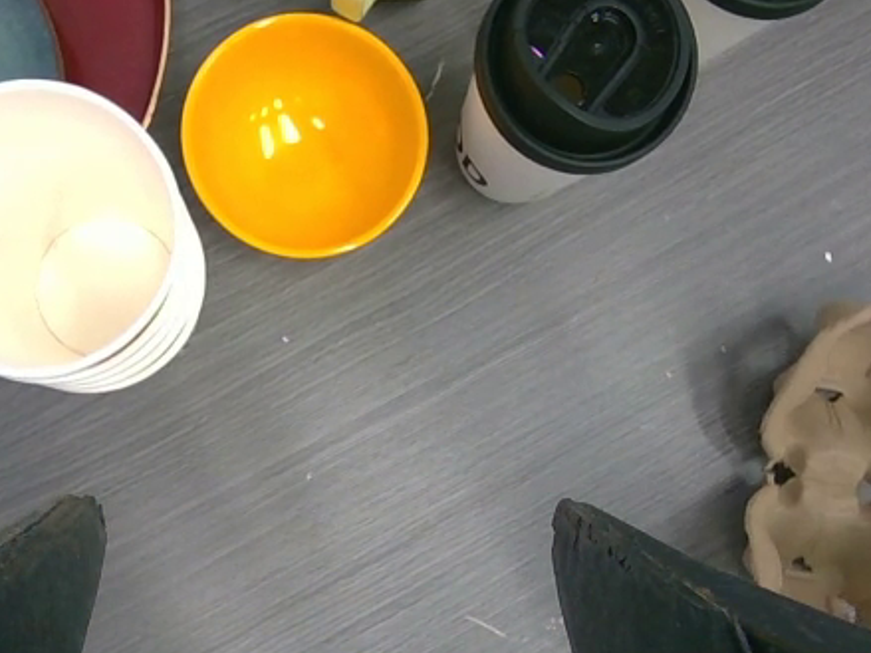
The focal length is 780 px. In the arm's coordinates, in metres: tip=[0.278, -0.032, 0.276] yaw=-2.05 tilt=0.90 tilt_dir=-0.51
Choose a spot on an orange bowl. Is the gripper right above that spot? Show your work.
Orange bowl: pixel (304, 114)
Where the gripper would land: (307, 463)
Gap right in the picture ≈ -0.002 m
Gap up in the picture ≈ 0.174 m
Picture right, in the arm's axes = (cos(yaw), sin(yaw)) = (cos(-2.05), sin(-2.05)) = (-0.461, -0.887)
Picture up, in the arm's axes = (-sin(yaw), cos(yaw)) = (0.887, -0.461)
Move = gap right × picture right + gap up × picture up = -0.002 × (-0.461, -0.887) + 0.174 × (0.887, -0.461) = (0.155, -0.078) m
Target = tip + move = (0.278, -0.032) + (0.155, -0.078) = (0.433, -0.110) m
Distance to move = √(0.155² + (-0.078)²) = 0.174 m
Lined up (within 0.02 m)? 0.174 ≥ 0.02, so no
